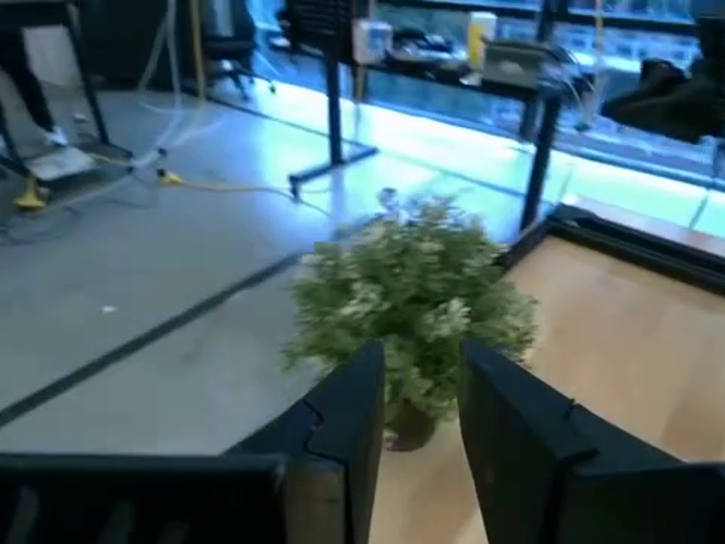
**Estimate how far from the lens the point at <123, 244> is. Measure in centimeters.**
From the lens, the point at <123, 244> is about 231.7cm away.

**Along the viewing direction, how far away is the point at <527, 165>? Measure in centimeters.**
The camera is separated from the point at <527, 165> by 308.0cm.

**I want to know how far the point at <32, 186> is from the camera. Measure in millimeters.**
The point at <32, 186> sits 2560mm from the camera.

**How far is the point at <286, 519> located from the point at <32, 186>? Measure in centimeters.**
In the real scene, the point at <286, 519> and the point at <32, 186> are separated by 307.4cm, point to point.

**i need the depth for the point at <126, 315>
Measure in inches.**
From the viewpoint of this photo, the point at <126, 315> is 74.6in away.

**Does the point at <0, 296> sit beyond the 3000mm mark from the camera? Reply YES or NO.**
NO

